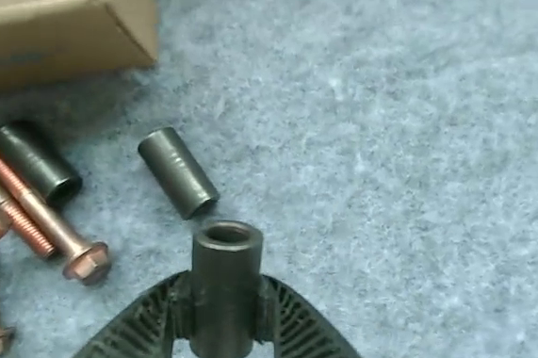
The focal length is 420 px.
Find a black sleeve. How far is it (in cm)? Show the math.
Position in the image: (224, 279)
Edge pixels: (192, 290), (258, 293)
Apparent size = √((258 - 192)² + (293 - 290)²) = 66 px
Actual size ≈ 1.7 cm
Depth = focal length · actual size / apparent size = 420 · 1.7 / 66 = 10.8 cm
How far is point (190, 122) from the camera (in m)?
0.177
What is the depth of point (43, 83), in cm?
18.5
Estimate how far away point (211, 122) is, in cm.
17.5
